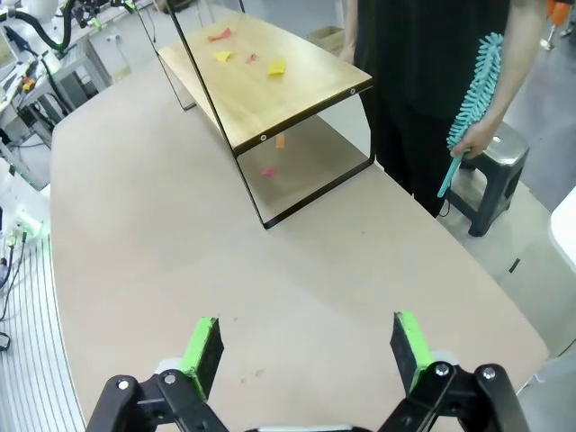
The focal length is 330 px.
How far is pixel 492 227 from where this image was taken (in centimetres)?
131.4

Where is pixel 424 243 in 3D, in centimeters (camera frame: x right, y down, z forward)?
(18.8, 2.8, 41.6)

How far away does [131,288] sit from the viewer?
1.522 feet

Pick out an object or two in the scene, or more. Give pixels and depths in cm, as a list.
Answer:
- teal duster (469,99): 54.8 cm
- person (423,71): 55.0 cm

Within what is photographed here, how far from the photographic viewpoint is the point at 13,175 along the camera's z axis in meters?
0.677

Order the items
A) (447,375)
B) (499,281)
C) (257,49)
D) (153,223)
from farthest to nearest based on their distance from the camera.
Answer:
(499,281)
(153,223)
(257,49)
(447,375)

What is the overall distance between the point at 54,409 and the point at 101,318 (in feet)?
1.102

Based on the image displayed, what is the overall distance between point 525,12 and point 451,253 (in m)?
0.444

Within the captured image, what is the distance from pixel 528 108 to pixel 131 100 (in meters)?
2.299

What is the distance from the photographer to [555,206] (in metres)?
1.285

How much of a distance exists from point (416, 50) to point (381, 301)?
1.534 ft

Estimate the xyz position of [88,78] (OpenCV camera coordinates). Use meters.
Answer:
(-1.589, -1.157, 2.096)

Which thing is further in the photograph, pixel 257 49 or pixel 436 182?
pixel 436 182

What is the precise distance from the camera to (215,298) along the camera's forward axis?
431 millimetres

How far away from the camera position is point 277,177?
526mm

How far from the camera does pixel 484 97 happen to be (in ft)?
1.722

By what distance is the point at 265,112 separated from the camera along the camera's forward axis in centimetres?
37.0

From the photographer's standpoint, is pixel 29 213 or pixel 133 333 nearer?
pixel 133 333
